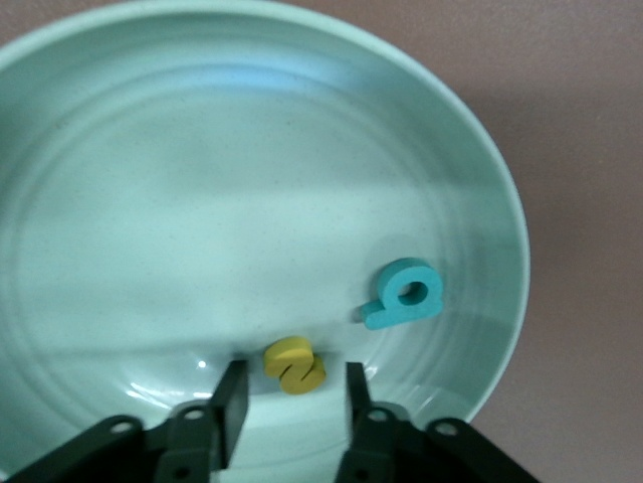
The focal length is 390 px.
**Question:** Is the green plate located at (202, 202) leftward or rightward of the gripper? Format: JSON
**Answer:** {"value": "left"}

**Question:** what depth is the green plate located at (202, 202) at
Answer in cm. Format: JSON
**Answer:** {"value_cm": 13}

